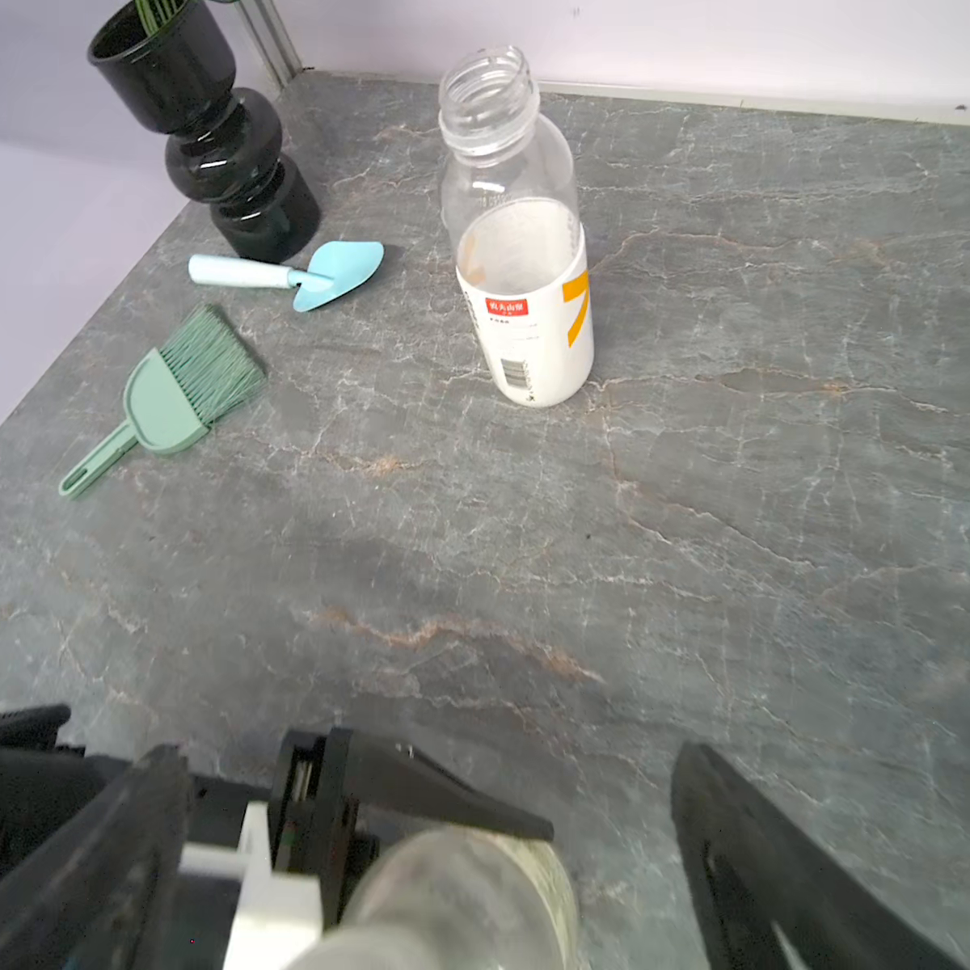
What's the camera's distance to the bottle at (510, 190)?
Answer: 23.6 centimetres
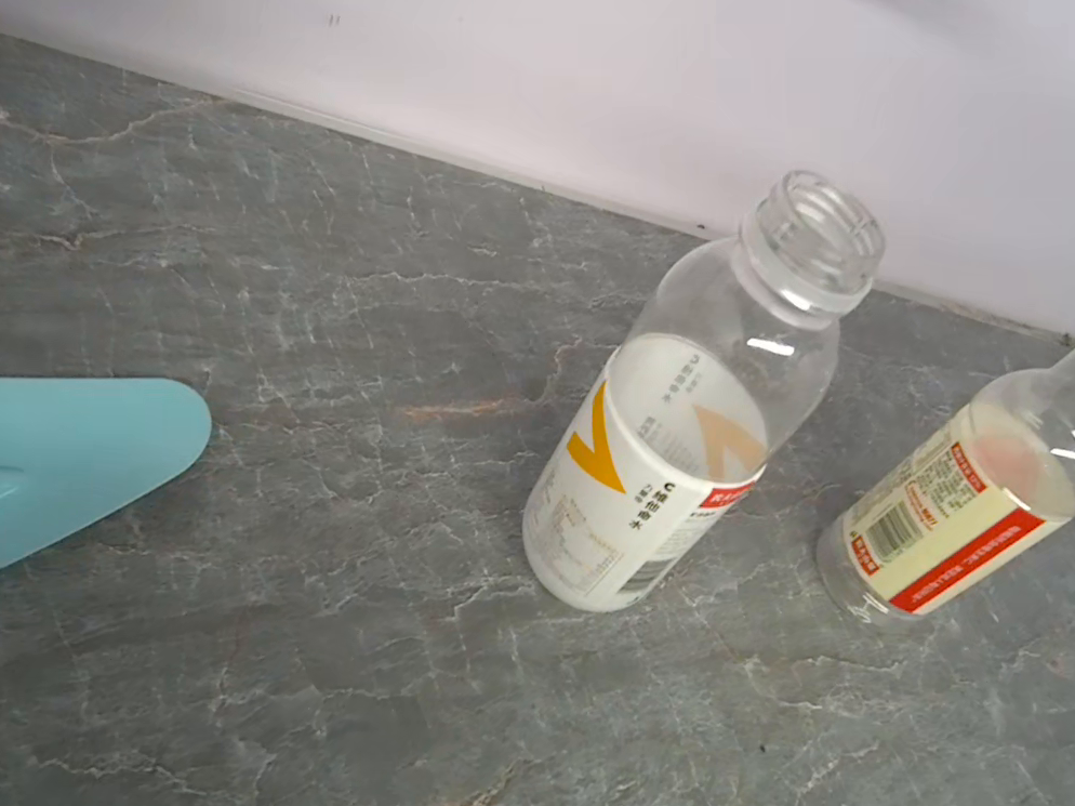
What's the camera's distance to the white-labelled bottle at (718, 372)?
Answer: 22.1 centimetres
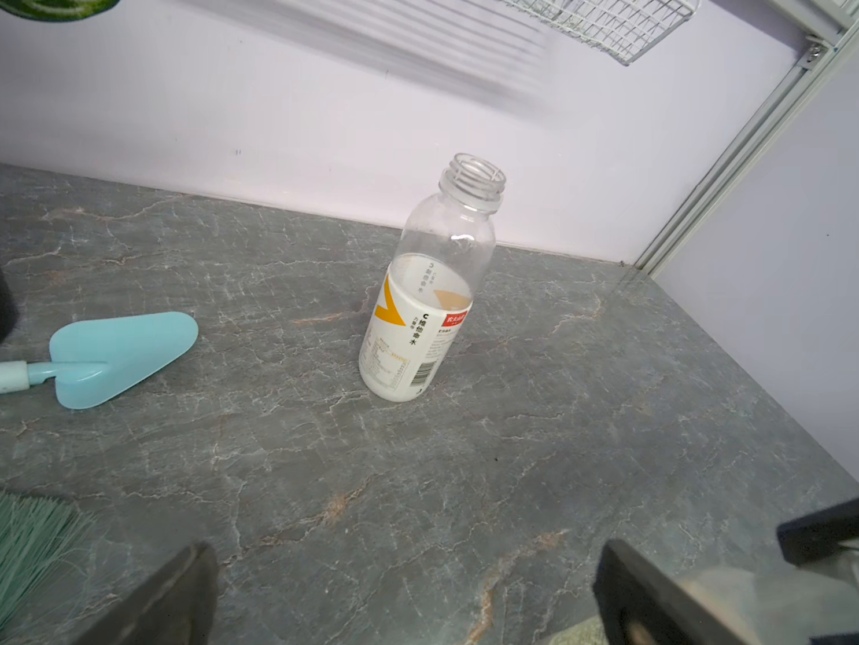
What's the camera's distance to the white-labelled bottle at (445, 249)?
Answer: 25.0 centimetres
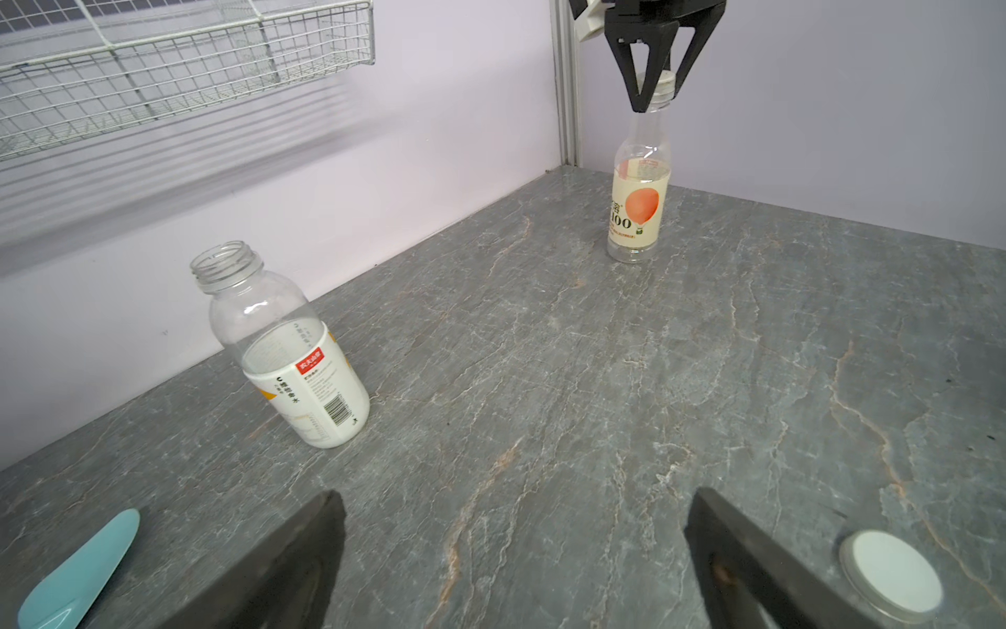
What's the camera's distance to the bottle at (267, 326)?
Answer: 25.7 centimetres
